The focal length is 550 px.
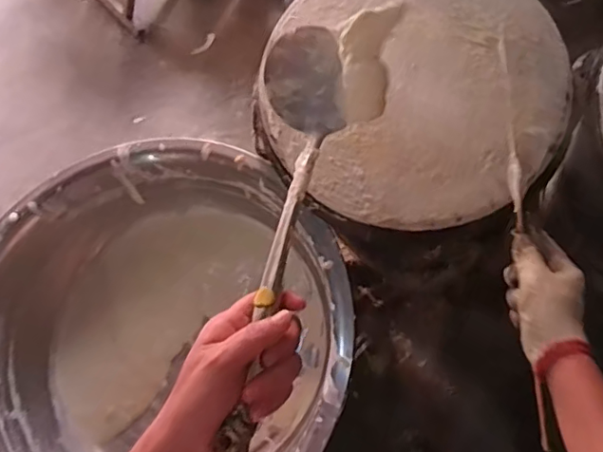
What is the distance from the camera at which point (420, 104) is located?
2.145ft

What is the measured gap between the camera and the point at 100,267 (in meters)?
1.037

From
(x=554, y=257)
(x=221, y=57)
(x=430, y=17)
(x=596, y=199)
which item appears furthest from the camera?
(x=221, y=57)

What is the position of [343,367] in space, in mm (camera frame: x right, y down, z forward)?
(61, 182, 736)

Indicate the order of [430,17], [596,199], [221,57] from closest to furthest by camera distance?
[430,17] < [596,199] < [221,57]

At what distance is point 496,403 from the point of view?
1.383 metres

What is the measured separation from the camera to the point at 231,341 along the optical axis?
406mm

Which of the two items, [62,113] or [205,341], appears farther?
[62,113]

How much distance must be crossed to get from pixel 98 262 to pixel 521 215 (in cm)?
74.1

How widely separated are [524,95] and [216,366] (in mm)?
493

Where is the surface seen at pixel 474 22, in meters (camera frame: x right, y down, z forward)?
(0.228, -0.269, 0.678)

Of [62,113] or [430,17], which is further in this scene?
[62,113]

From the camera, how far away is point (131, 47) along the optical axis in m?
1.928

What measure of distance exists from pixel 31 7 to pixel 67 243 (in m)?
1.336

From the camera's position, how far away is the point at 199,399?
0.398 m

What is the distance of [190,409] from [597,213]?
73.2 cm

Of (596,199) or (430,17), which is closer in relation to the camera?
(430,17)

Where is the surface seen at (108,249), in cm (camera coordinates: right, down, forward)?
(-30.8, 3.3, 103.5)

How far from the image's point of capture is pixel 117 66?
1942 millimetres

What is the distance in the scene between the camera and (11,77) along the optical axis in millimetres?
1955

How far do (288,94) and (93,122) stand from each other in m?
1.580

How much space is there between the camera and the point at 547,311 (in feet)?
1.542

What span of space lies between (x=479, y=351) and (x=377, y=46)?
1.185 meters
